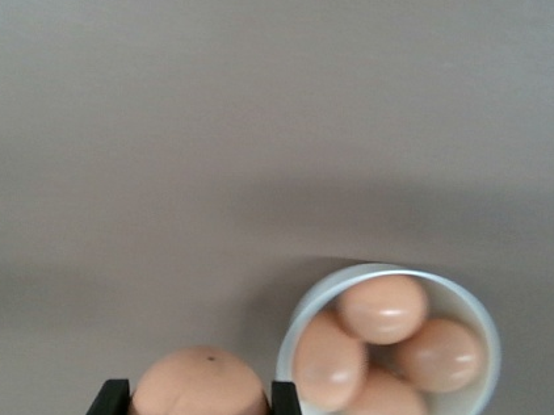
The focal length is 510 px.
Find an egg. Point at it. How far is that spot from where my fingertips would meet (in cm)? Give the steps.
Where the fingertips would meet: pixel (202, 409), depth ≈ 16.4 cm
Egg: pixel (330, 359), depth ≈ 27.5 cm
Ahead = object depth - fingertip depth = 27.5 - 16.4 = 11.1 cm
Right of the fingertips ≈ 6.2 cm
Down from the fingertips ≈ 1.4 cm
Straight-line distance = sqrt(ahead^2 + right^2 + down^2) = sqrt(11.1^2 + 6.2^2 + 1.4^2) = 12.8 cm
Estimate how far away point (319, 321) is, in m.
0.29
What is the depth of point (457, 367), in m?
0.27
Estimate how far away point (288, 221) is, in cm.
30.1
